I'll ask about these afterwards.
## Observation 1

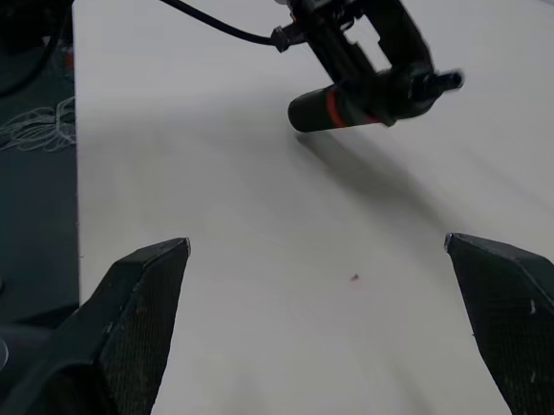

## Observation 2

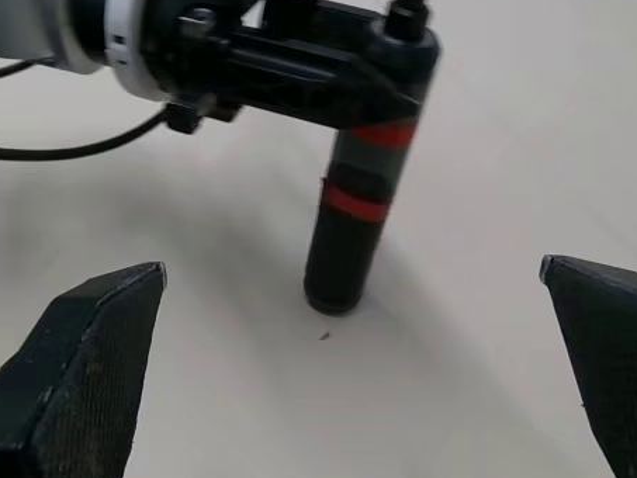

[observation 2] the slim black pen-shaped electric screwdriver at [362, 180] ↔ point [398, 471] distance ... 12.7 cm
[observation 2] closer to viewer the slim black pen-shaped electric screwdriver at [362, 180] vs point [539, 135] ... the slim black pen-shaped electric screwdriver at [362, 180]
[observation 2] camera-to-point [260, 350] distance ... 27.5 cm
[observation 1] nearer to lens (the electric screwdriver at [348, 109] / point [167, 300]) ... point [167, 300]
